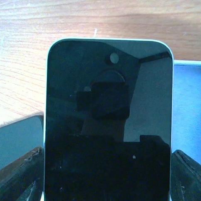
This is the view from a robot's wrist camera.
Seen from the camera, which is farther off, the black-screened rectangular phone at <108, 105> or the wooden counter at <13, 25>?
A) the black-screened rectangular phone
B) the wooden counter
B
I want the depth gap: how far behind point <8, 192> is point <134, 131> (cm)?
2.1 centimetres
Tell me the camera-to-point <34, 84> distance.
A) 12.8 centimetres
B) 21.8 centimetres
B
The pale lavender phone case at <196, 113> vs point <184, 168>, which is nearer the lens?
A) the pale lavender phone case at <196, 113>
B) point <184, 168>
B
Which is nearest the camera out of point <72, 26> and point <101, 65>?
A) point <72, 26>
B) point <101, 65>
B
